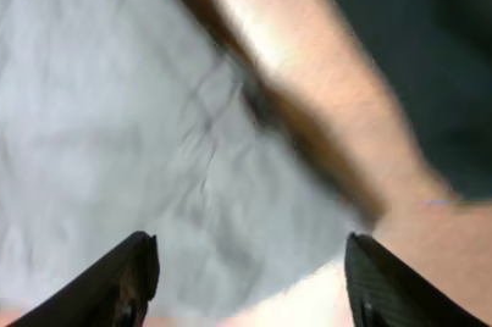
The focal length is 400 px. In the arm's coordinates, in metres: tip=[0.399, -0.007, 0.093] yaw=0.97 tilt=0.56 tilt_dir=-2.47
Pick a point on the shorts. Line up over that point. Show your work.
Shorts: at (98, 120)
Where the gripper would land: (370, 129)
Offset right in the picture ≈ -0.200 m
Offset up in the picture ≈ -0.030 m, ignoring height (the point only appears above the landing spot because of the viewpoint)
Picture right, in the arm's axes = (cos(yaw), sin(yaw)) = (cos(0.97), sin(0.97)) = (0.565, 0.825)
Picture up, in the arm's axes = (-sin(yaw), cos(yaw)) = (-0.825, 0.565)
Move = offset right × picture right + offset up × picture up = -0.200 × (0.565, 0.825) + (-0.030) × (-0.825, 0.565) = (-0.088, -0.182) m
Goal = tip + move = (0.399, -0.007) + (-0.088, -0.182) = (0.311, -0.189) m
Distance to move = √((-0.088)² + (-0.182)²) = 0.202 m
Already lined up (within 0.02 m)? 0.202 ≥ 0.02, so no
